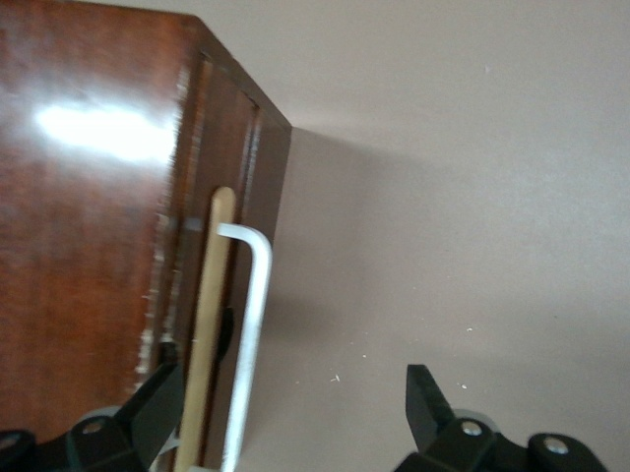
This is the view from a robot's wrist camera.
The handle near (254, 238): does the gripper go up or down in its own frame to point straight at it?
Up.
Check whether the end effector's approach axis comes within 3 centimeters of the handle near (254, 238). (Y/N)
N.
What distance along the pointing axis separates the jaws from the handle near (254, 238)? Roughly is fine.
Approx. 0.06 meters.
